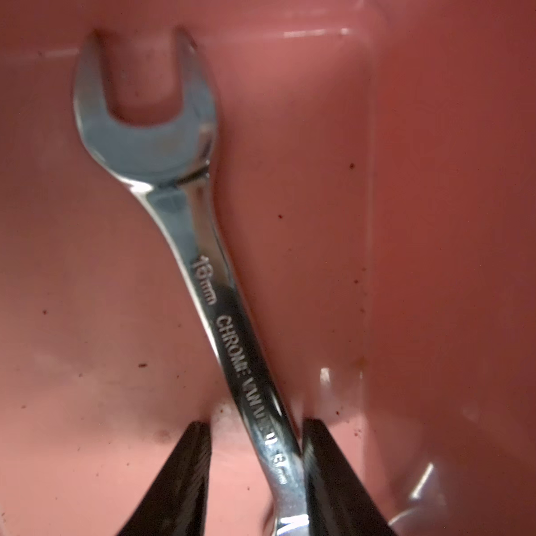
claw alignment to the big silver metal wrench seen at x=157, y=159:
23mm left / 77mm up.
lens-to-big silver metal wrench seen at x=157, y=159 distance:
69mm.
